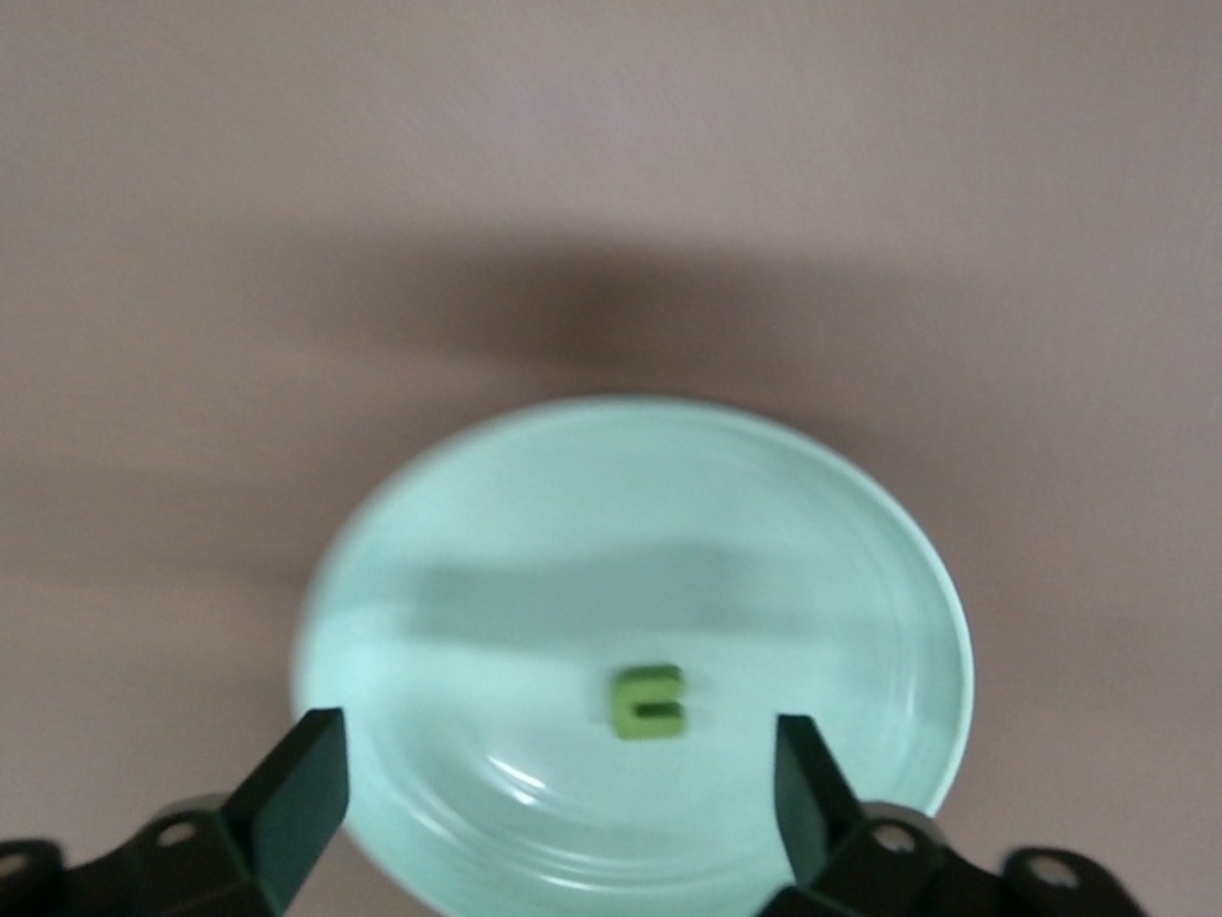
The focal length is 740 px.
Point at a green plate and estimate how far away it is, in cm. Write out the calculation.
Pixel: (587, 554)
Edge pixels: (296, 657), (970, 657)
Size in pixels = 970 - 296 = 674 px
True size ≈ 19.1 cm
Depth = focal length * true size / size in pixels = 740 * 19.1 / 674 = 21.0 cm
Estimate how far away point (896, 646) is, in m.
0.223
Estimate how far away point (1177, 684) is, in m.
0.239
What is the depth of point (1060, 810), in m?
0.257
